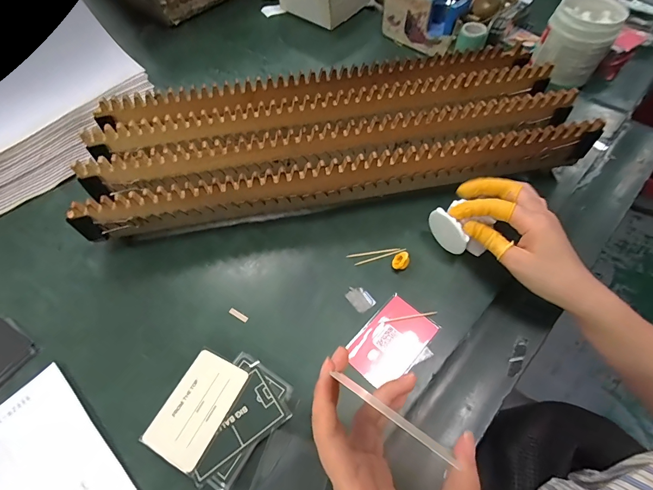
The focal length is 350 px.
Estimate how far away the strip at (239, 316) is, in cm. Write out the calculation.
Opposite edges: (229, 309), (247, 320)
True size: about 2.2 cm
Size in the image = sqrt((247 - 229)^2 + (320 - 309)^2) = 21 px
Depth = focal length * true size / size in the image = 350 * 2.2 / 21 = 36.7 cm
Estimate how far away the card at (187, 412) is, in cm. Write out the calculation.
Opposite edges: (228, 361), (163, 458)
True size: about 10.1 cm
Size in the image = sqrt((228 - 163)^2 + (458 - 361)^2) = 117 px
Depth = focal length * true size / size in the image = 350 * 10.1 / 117 = 30.2 cm
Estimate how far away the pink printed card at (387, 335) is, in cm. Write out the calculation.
Opposite edges: (428, 317), (367, 381)
True size: about 8.8 cm
Size in the image = sqrt((428 - 367)^2 + (381 - 317)^2) = 88 px
Depth = focal length * true size / size in the image = 350 * 8.8 / 88 = 35.0 cm
